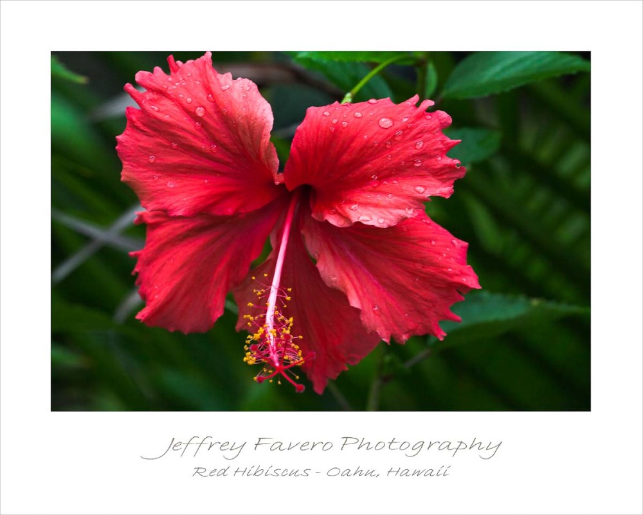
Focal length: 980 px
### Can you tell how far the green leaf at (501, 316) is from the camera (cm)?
The green leaf at (501, 316) sits about 37.3 centimetres away.

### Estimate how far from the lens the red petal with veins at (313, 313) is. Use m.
The red petal with veins at (313, 313) sits about 0.345 metres away.

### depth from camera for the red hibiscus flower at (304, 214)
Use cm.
34.5 centimetres, roughly.

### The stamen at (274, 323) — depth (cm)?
Somewhere near 34.0 centimetres.

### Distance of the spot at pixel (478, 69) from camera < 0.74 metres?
yes

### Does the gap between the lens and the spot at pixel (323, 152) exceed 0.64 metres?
no

